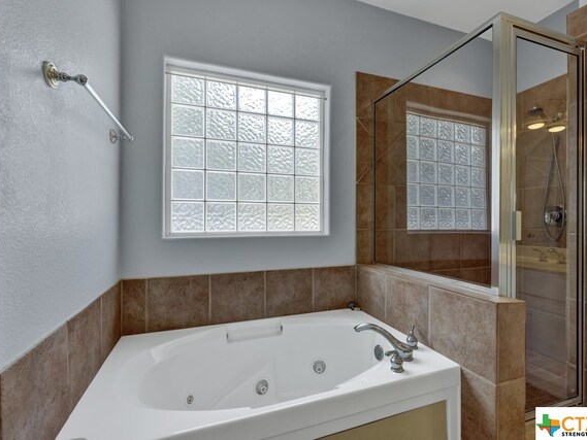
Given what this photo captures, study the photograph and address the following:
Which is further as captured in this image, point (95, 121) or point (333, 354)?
point (333, 354)

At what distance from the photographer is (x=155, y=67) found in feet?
5.38

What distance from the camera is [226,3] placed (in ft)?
5.80

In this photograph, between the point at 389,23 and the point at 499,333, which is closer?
the point at 499,333

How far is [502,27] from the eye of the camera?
1235 millimetres

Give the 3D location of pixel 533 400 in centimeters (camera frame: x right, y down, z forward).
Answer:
(105, 79, 127)

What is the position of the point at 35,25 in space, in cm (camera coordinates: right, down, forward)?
(-64, -49, 77)

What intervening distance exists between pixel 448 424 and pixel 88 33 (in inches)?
80.8

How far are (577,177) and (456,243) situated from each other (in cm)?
66

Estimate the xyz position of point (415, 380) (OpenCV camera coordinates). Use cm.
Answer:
(47, 62, 115)

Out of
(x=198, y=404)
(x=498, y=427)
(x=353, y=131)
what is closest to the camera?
(x=498, y=427)

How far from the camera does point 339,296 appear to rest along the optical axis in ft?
6.58

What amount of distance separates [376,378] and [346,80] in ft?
5.93

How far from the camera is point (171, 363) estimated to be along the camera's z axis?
1437mm

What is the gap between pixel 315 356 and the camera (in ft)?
5.71

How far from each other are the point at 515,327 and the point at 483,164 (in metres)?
0.74

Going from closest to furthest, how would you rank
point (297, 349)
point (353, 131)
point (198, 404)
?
1. point (198, 404)
2. point (297, 349)
3. point (353, 131)

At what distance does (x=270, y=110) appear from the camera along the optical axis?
1924 millimetres

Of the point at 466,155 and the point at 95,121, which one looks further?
the point at 466,155

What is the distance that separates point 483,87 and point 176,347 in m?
1.94

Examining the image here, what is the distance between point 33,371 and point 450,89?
209 cm

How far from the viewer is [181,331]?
1.63 meters

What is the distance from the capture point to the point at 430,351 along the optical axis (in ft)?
4.43
